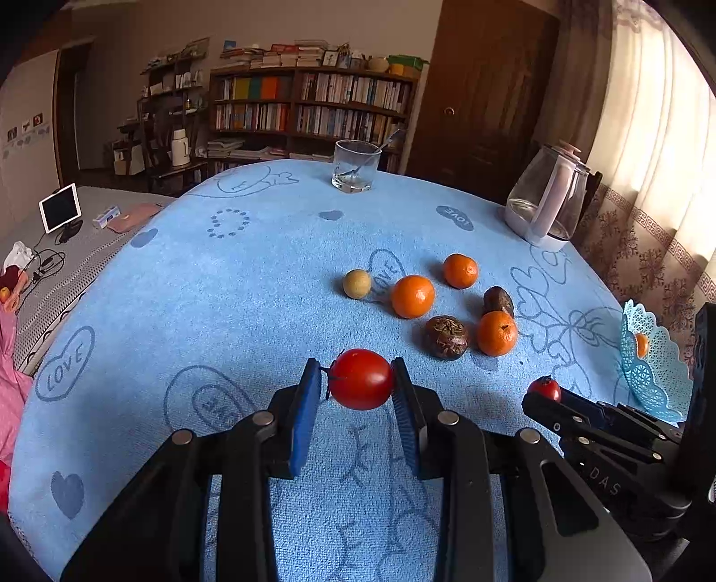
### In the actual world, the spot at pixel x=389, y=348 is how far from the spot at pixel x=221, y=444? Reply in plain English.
I'd say 15.6 centimeters.

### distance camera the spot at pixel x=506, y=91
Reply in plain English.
I'd estimate 131.4 centimeters.

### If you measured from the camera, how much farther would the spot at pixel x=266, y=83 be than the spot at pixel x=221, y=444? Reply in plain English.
I'd say 146.9 centimeters.

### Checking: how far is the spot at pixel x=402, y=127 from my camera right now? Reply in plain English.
It's about 157.5 centimeters away.

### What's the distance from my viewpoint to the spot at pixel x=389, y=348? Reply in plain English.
It's 21.0 centimeters away.

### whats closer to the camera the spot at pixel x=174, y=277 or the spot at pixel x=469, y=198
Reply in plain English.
Going with the spot at pixel x=174, y=277.

